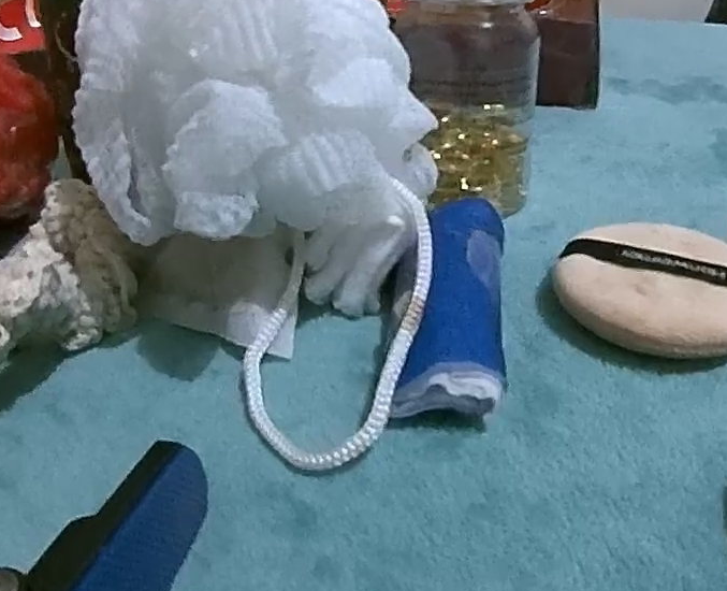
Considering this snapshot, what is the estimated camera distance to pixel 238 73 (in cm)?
11.4

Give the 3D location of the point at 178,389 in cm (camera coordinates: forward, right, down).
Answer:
(14.1, -4.1, 2.1)

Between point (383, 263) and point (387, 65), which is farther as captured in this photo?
point (383, 263)

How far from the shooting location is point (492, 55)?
0.169m

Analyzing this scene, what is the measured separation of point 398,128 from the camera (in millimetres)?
134

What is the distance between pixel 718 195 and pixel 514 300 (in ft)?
0.323

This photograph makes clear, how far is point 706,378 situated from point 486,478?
5.5 cm

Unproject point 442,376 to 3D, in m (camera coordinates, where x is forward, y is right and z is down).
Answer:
(0.120, 0.014, 0.015)

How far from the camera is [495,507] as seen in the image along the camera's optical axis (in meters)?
0.109

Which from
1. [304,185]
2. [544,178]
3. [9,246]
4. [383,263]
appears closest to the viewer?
[304,185]

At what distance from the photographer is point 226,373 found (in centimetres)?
14.5

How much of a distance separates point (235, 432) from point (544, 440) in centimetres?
6.1

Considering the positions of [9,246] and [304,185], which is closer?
[304,185]

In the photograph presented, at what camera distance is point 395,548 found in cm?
10.4

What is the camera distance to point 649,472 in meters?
0.110

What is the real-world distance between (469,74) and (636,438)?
0.349ft

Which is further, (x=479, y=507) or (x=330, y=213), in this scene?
(x=330, y=213)

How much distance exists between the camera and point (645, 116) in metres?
0.266

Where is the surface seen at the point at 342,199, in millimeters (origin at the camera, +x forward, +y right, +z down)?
(132, -5, -19)

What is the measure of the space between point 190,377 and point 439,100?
10.0cm

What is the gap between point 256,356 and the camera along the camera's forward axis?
0.141 m

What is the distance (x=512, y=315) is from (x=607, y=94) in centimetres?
19.2

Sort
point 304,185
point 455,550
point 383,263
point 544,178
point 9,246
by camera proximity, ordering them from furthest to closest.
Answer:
point 544,178 → point 9,246 → point 383,263 → point 304,185 → point 455,550
